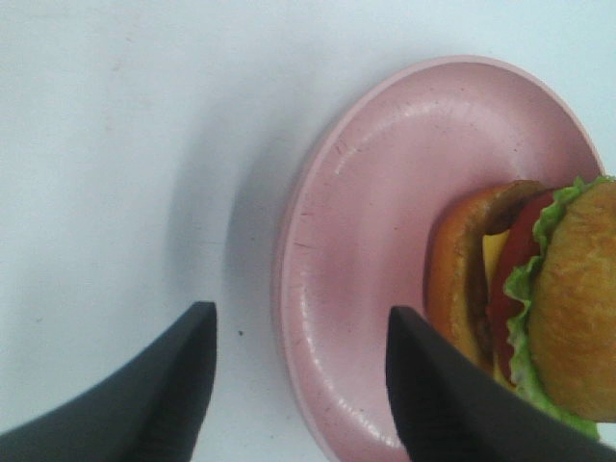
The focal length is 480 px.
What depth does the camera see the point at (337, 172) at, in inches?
8.3 inches
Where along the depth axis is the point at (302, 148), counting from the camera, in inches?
8.2 inches
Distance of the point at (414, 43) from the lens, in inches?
9.3 inches
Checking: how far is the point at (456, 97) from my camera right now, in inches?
9.2 inches
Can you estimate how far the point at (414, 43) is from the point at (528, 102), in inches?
2.6 inches
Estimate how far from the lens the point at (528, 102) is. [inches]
9.6 inches
